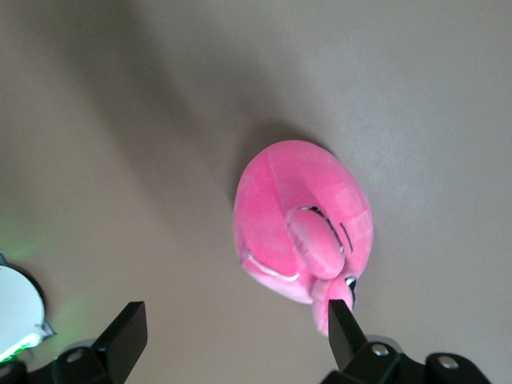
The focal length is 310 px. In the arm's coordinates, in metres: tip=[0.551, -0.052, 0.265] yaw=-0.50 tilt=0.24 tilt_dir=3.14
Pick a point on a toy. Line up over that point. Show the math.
Toy: at (300, 231)
Spot straight below the gripper: (274, 224)
Gap right in the picture ≈ 0.027 m
Gap up in the picture ≈ 0.013 m (as if seen from straight overhead; perspective puts the point's pixel below the landing spot)
Picture right, in the arm's axes = (cos(yaw), sin(yaw)) = (cos(-0.50), sin(-0.50)) = (0.878, -0.479)
Picture up, in the arm's axes = (-sin(yaw), cos(yaw)) = (0.479, 0.878)
Move = gap right × picture right + gap up × picture up = 0.027 × (0.878, -0.479) + 0.013 × (0.479, 0.878) = (0.030, -0.002) m
New position = tip + move = (0.551, -0.052) + (0.030, -0.002) = (0.581, -0.054) m
Length of the move = √(0.030² + (-0.002)²) = 0.030 m
Lined up before the move (within 0.02 m)? 0.030 ≥ 0.02, so no
